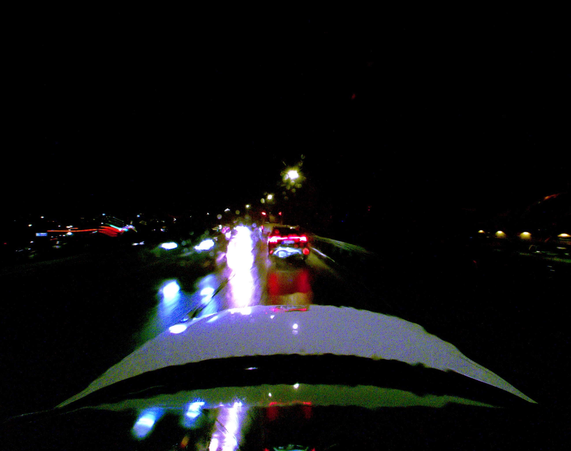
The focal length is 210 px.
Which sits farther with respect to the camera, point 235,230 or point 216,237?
point 235,230

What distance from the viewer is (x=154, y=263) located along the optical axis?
8.91 metres

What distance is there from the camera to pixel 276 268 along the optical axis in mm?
7859

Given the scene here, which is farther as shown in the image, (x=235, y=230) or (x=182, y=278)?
(x=235, y=230)

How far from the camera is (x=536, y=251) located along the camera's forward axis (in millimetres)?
4822

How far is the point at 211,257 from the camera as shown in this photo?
30.0 ft

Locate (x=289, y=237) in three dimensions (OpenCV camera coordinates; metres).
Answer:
(-0.02, 0.53, 8.36)

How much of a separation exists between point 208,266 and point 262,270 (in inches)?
101

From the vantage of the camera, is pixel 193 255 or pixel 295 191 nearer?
pixel 193 255

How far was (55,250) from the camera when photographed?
846cm

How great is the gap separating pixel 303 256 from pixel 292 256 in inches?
17.2

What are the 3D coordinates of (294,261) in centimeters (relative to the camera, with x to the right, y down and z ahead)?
(19, 150, 863)

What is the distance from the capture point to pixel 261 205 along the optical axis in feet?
196

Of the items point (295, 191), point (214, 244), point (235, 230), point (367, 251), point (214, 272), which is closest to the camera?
point (367, 251)

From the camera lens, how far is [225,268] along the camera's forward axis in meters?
7.74

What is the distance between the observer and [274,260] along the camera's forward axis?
27.3 ft

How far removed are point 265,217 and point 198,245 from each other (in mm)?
16091

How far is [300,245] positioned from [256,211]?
168 feet

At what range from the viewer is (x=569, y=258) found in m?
4.25

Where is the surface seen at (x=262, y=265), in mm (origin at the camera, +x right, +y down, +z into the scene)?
(-1035, 1531, 8111)

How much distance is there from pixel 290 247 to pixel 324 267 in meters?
1.60

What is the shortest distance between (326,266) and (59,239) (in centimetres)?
1059

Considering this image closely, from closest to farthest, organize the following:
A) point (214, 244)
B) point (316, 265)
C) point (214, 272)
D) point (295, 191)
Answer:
1. point (214, 272)
2. point (316, 265)
3. point (214, 244)
4. point (295, 191)
